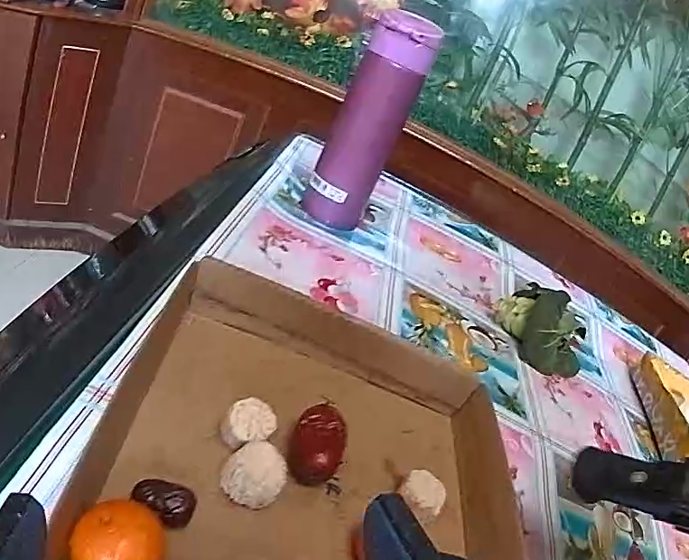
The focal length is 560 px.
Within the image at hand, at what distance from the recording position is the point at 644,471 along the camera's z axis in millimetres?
227

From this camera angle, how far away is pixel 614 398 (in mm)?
557

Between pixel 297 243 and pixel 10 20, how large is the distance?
118.5 cm

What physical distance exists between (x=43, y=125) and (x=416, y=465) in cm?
141.3

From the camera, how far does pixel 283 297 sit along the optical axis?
1.118 feet

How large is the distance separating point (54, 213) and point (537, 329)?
1450mm

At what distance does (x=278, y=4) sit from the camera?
4.268ft

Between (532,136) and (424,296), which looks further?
(532,136)

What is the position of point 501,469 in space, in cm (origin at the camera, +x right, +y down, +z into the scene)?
(9.3, 10.2, 29.5)

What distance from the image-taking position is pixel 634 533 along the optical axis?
1.234ft

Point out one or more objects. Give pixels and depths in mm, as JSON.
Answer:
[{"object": "orange", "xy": [118, 543], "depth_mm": 166}, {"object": "shallow cardboard tray", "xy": [469, 396], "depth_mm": 365}, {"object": "pale chunk", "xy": [252, 474], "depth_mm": 230}, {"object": "flowered tablecloth", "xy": [445, 271], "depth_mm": 600}, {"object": "purple flask", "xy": [372, 124], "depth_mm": 512}, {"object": "red date", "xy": [316, 442], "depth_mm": 261}]

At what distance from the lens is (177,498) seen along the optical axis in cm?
20.7

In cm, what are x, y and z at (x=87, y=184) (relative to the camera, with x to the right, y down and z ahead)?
(-74.2, -30.0, 150.1)

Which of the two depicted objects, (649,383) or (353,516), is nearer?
(353,516)

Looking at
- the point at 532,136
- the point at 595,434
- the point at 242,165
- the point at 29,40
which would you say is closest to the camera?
the point at 595,434

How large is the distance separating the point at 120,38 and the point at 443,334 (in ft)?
4.102

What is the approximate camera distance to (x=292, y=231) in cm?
51.0

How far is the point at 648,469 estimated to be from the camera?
226mm
